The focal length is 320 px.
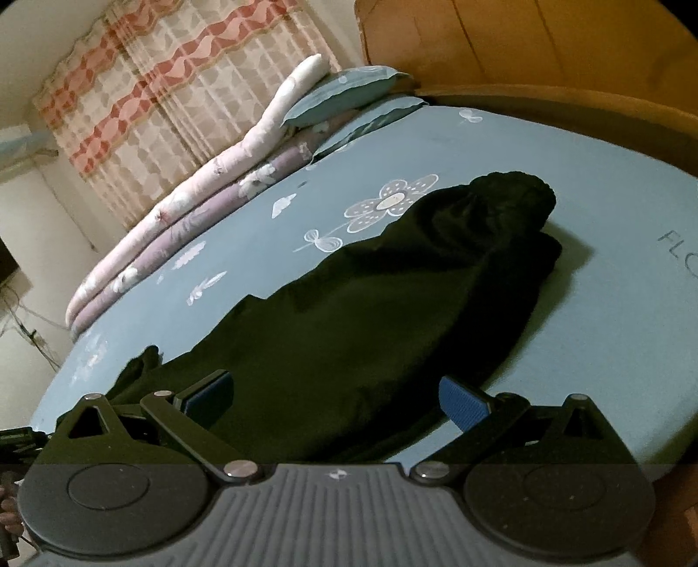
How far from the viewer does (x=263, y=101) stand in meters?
2.00

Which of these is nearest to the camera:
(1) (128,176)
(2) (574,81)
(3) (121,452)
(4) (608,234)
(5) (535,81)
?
(3) (121,452)

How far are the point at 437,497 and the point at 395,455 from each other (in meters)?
0.14

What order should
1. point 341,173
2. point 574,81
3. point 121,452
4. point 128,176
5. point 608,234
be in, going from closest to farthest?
point 121,452 → point 608,234 → point 574,81 → point 341,173 → point 128,176

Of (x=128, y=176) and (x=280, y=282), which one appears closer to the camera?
(x=280, y=282)

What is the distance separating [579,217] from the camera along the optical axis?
0.22 meters

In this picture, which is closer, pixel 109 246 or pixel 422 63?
pixel 422 63

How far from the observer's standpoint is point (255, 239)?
25.57 inches

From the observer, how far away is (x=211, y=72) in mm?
1815

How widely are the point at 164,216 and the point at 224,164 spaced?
32.5 cm

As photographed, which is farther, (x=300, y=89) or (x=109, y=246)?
(x=109, y=246)

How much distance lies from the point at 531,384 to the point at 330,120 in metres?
1.04

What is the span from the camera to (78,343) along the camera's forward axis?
3.845 ft

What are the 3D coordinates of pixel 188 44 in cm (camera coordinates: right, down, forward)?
(-111.2, -188.0, 164.8)

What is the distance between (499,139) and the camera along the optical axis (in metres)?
0.42

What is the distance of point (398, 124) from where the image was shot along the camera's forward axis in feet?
2.66

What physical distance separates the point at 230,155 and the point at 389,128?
54.7 centimetres

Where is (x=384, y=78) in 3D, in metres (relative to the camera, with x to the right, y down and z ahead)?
(0.143, -0.696, 0.847)

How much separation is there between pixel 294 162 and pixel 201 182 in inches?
13.74

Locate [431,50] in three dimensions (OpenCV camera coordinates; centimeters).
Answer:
(23.5, -63.6, 62.8)

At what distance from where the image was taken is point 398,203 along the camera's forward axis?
0.43 meters

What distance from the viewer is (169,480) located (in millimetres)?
48

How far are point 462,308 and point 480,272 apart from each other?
0.02 meters
